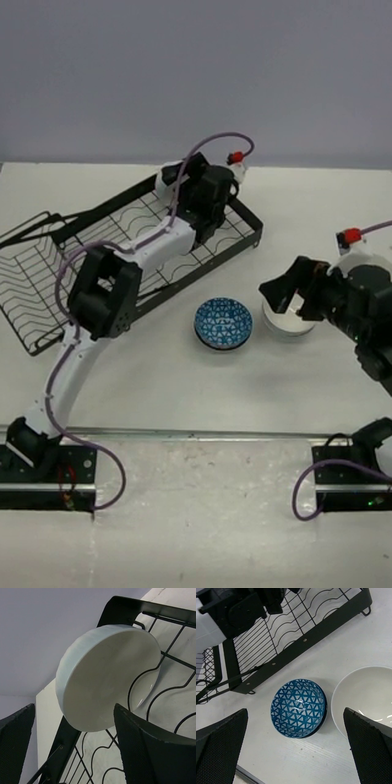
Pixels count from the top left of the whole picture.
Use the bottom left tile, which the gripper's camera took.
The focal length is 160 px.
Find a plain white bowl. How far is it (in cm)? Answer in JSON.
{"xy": [108, 675], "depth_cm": 16.5}
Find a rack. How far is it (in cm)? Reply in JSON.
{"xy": [124, 604], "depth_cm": 17.4}
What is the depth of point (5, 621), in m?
0.279
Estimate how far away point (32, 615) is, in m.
0.275
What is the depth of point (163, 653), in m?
0.175
